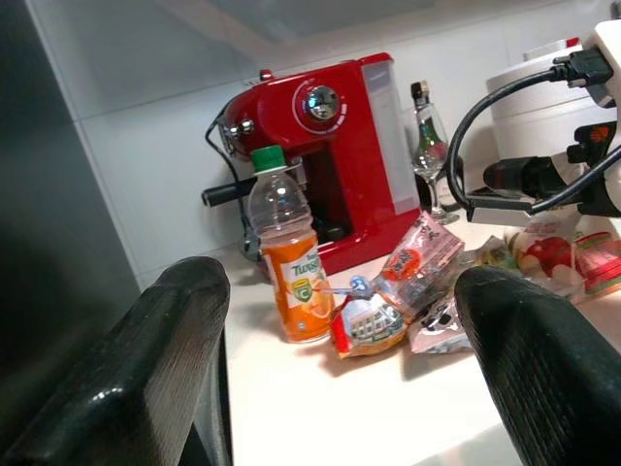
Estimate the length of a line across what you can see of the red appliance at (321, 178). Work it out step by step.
True span ≈ 27.0 cm
Edge pixels: (302, 73), (339, 270)
Apparent span = √((339 - 302)² + (270 - 73)²) = 200 px
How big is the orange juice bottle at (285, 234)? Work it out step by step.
True span ≈ 18.0 cm
Edge pixels: (259, 150), (317, 337)
Apparent span = √((317 - 259)² + (337 - 150)²) = 196 px
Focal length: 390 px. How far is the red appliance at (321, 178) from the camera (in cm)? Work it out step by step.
Distance from the camera = focal length × true span / apparent span = 390 × 27.0 / 200 = 52.6 cm
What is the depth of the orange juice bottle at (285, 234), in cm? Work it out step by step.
Distance from the camera = focal length × true span / apparent span = 390 × 18.0 / 196 = 35.8 cm
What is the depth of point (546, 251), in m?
0.314
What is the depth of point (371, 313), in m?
0.283
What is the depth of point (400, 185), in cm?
57.5
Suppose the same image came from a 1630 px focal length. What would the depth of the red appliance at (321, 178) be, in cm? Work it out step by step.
Distance from the camera = focal length × true span / apparent span = 1630 × 27.0 / 200 = 220.1 cm
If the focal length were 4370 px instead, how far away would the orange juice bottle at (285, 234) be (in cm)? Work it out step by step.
Distance from the camera = focal length × true span / apparent span = 4370 × 18.0 / 196 = 401.3 cm
